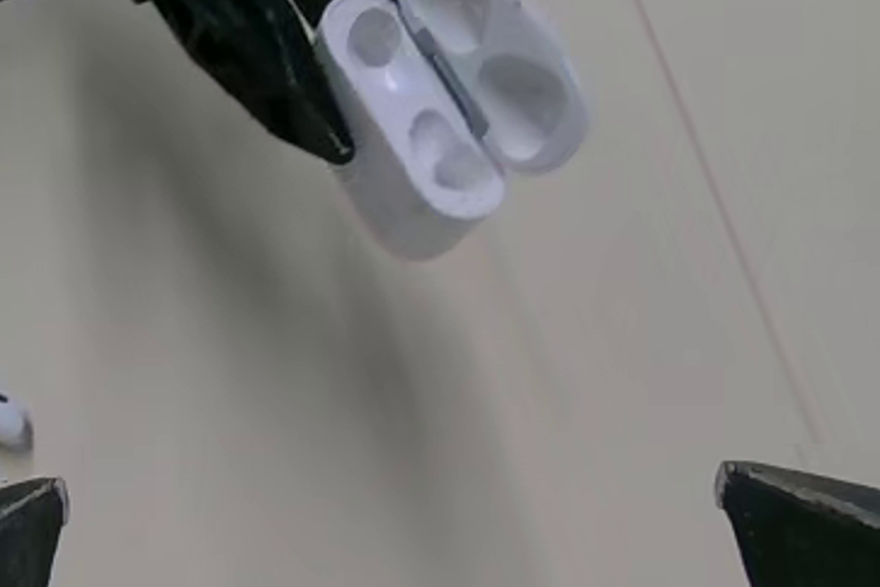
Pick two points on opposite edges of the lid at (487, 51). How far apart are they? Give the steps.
True size ≈ 2.4 cm
Edge pixels: (447, 78), (541, 18)
Size in pixels = √((541 − 447)² + (78 − 18)²) = 112 px
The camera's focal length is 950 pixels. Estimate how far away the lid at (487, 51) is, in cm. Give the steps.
Distance from the camera = focal length × true size ÷ size in pixels = 950 × 2.4 ÷ 112 = 20.4 cm
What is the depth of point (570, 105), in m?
0.206
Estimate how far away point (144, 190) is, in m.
0.287
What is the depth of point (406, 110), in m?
0.199
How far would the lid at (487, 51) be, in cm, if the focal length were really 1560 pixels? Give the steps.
Distance from the camera = focal length × true size ÷ size in pixels = 1560 × 2.4 ÷ 112 = 33.4 cm
